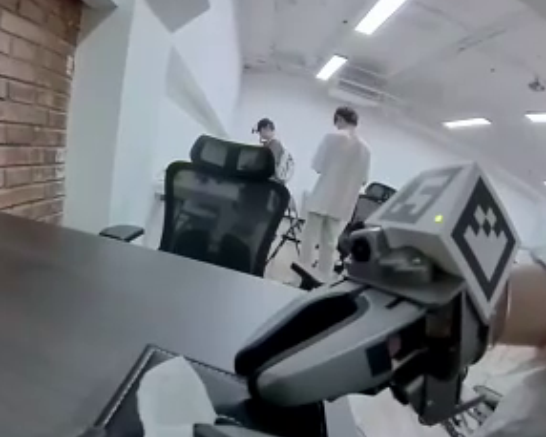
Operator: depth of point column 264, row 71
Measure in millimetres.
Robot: Roughly 5305 millimetres from the viewpoint.
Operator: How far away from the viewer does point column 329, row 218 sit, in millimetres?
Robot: 2432 millimetres or so.
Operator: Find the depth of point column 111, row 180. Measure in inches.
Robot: Estimated at 34.9 inches.
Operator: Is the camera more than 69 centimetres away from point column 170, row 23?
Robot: Yes.
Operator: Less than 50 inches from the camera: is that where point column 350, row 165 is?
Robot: No.
